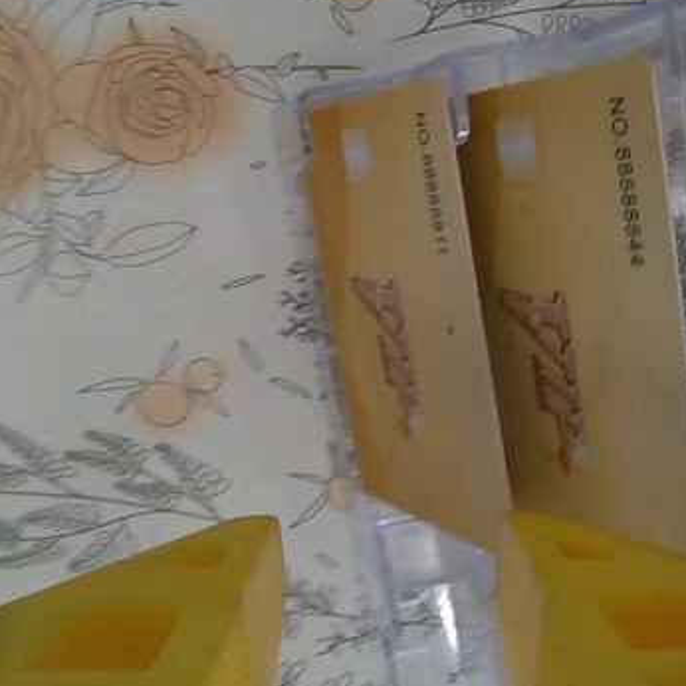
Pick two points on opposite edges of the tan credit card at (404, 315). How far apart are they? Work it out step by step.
True span ≈ 8.3 cm
Endpoints: (370, 97), (438, 523)
Span in the image = √((438 - 370)² + (523 - 97)²) = 431 px
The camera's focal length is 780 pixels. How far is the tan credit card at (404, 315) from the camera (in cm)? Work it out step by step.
Depth = focal length · true span / span in the image = 780 · 8.3 / 431 = 15.0 cm
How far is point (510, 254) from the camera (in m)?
0.14
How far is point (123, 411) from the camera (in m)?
0.17
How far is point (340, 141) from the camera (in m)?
0.15
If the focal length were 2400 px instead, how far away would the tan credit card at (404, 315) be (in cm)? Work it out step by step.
Depth = focal length · true span / span in the image = 2400 · 8.3 / 431 = 46.2 cm
